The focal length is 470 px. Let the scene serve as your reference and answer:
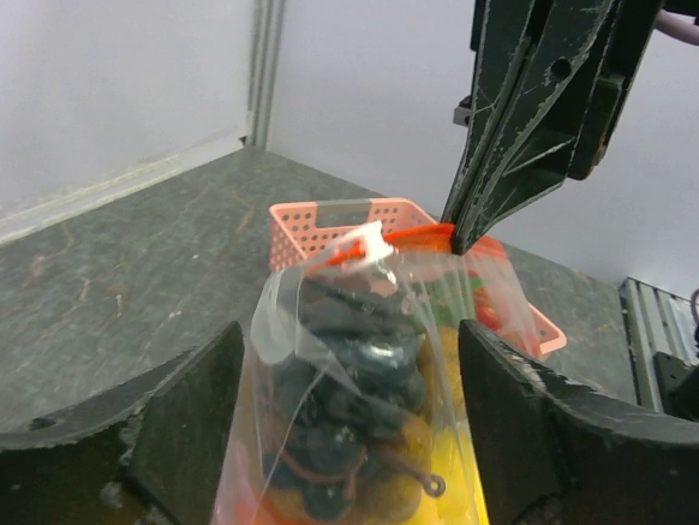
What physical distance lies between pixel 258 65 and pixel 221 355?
0.841 m

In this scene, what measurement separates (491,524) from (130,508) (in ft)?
0.275

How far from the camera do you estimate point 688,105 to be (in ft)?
2.158

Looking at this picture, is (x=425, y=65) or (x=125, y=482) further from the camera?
(x=425, y=65)

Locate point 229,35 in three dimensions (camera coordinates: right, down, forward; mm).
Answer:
(-198, -377, 781)

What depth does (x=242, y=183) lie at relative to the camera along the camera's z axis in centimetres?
76.8

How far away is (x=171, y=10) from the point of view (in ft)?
2.122

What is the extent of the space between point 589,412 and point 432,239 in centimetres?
11.4

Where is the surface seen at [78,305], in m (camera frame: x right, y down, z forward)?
(-0.268, 0.043, 0.464)

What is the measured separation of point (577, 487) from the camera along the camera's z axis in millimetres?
70

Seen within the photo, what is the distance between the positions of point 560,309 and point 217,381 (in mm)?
636

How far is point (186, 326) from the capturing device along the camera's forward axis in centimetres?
47.3

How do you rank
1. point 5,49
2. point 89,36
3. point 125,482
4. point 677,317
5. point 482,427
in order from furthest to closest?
point 677,317 → point 89,36 → point 5,49 → point 482,427 → point 125,482

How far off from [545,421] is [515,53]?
159 millimetres

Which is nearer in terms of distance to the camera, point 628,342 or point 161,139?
point 628,342

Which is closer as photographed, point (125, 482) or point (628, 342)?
point (125, 482)

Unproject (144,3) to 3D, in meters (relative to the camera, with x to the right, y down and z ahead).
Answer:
(-0.263, -0.333, 0.603)

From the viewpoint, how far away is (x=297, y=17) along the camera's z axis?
81.6 centimetres

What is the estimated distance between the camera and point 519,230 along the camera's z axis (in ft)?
2.686

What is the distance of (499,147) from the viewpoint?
0.191 meters

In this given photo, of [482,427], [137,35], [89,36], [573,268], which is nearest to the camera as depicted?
[482,427]

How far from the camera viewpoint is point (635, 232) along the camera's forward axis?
29.74 inches

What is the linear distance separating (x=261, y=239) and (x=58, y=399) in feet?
1.054
